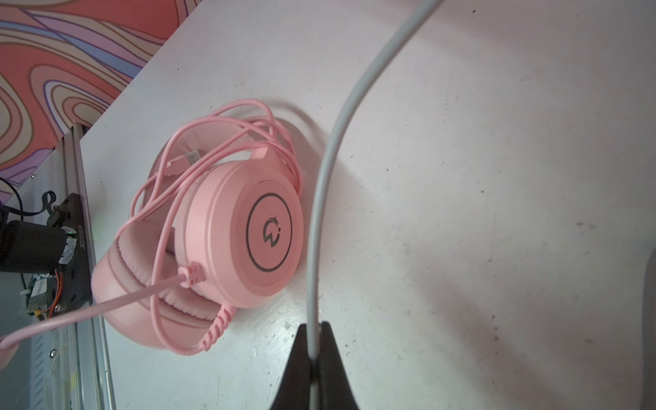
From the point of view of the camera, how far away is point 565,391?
0.125 meters

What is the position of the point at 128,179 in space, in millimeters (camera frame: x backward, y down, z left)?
(-355, -35, 287)

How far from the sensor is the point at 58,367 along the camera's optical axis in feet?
0.927

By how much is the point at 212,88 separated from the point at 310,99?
0.176 m

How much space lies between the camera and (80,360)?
278 mm

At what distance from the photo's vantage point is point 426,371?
5.92 inches

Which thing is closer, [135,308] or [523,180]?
[135,308]

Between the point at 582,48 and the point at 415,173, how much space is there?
0.146m

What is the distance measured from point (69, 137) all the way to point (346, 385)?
70.8 centimetres

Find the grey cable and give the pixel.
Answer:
(326, 166)

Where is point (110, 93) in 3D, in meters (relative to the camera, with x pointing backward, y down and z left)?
(-0.509, -0.229, 0.452)

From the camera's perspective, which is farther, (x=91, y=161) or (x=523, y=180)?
(x=91, y=161)

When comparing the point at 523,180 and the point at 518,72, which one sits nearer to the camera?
the point at 523,180

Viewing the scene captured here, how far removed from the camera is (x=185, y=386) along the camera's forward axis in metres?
0.213

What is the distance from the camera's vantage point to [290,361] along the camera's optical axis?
72 millimetres

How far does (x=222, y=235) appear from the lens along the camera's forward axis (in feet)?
0.422

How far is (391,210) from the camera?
0.623ft

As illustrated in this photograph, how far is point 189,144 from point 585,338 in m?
0.353
